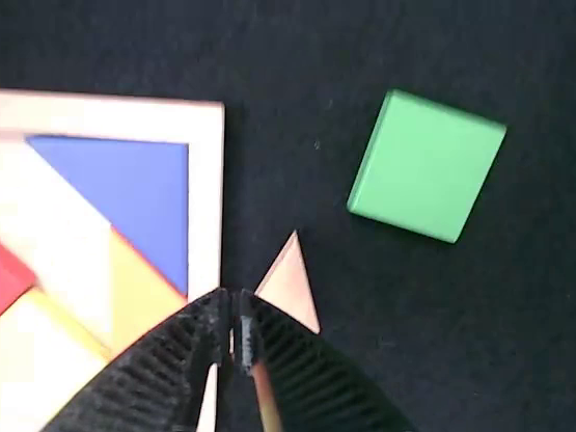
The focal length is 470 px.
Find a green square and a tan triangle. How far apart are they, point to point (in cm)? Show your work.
Green square: pixel (431, 151), depth ≈ 13.9 cm
Tan triangle: pixel (283, 286), depth ≈ 15.3 cm
Difference across the image ≈ 5.9 cm
Depth difference = 15.3 - 13.9 = 1.4 cm
Total distance = √(difference across the image² + depth difference²) = √(5.9² + 1.4²) = 6.1 cm
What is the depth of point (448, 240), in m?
0.15
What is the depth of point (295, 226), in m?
0.16
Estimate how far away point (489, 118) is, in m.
0.15
